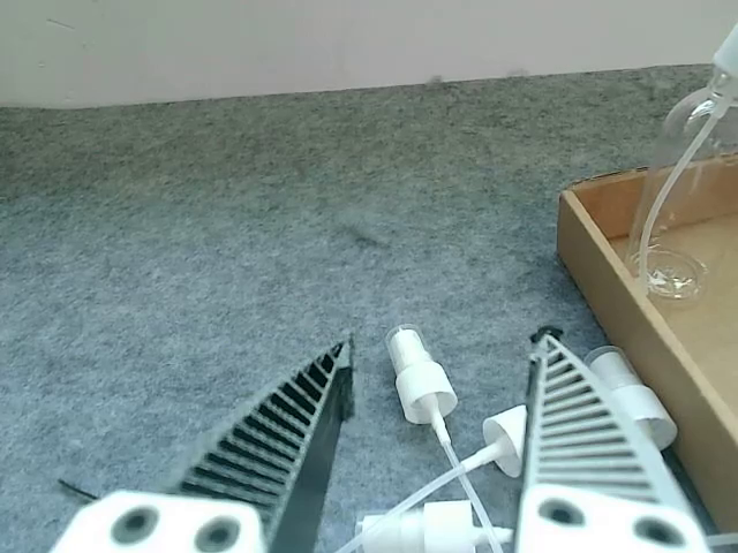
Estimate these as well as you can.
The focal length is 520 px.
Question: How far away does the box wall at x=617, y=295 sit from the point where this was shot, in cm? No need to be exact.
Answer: Somewhere near 22 centimetres.

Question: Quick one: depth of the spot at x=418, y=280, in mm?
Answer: Roughly 281 millimetres from the viewpoint.

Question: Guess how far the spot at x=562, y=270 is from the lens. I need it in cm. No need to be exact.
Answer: I'd say 27 centimetres.

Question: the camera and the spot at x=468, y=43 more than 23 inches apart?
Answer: No.

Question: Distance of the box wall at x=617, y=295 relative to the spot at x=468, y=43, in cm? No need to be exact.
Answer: It's about 27 centimetres.

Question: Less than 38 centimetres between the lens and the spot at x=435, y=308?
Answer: Yes.

